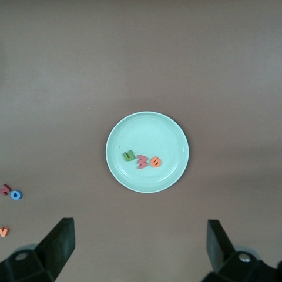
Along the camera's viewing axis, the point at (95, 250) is 62.5 cm out.
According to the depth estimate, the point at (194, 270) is 60.7 cm from the camera.
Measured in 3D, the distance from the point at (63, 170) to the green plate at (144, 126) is 23.8 cm.
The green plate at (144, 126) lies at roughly 55.3 cm from the camera.
